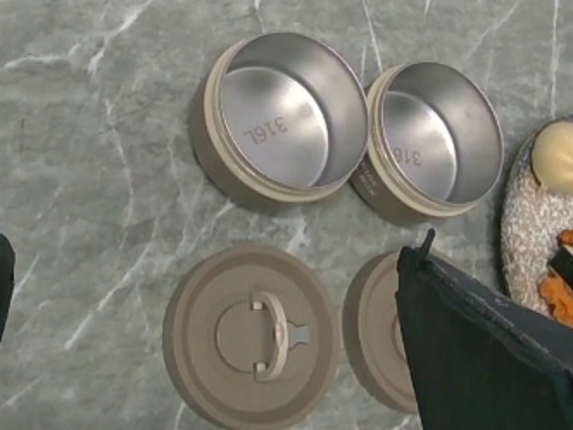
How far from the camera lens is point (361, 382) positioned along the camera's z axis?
47.3 centimetres

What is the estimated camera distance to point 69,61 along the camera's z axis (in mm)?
426

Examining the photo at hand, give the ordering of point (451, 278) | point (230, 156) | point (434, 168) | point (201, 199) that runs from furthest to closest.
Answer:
point (434, 168), point (201, 199), point (230, 156), point (451, 278)

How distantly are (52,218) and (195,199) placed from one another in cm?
9.4

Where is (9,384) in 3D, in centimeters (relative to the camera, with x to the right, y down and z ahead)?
(-15.5, 9.5, 37.0)

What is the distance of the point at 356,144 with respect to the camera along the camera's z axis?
1.521ft

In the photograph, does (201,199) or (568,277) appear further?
(568,277)

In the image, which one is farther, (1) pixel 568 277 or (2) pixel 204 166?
(1) pixel 568 277

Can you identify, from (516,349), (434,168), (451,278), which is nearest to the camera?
(516,349)

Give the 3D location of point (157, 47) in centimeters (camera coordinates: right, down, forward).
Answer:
(-8.9, -11.6, 45.8)

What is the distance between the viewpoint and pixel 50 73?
41.8 cm

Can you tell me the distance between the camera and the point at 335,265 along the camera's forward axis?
19.16 inches

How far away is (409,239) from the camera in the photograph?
20.53 inches

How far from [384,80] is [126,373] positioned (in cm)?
26.3

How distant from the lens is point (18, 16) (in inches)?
16.38

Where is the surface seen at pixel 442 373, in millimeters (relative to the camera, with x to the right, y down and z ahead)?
(27, 27, 121)

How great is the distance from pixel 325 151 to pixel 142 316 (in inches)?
6.82

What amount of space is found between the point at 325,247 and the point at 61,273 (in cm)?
18.5

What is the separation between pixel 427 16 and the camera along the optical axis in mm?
585

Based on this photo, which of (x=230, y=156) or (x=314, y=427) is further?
(x=314, y=427)

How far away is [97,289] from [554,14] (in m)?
0.515

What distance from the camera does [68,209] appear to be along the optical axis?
1.330 ft

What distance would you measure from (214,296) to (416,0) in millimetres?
325
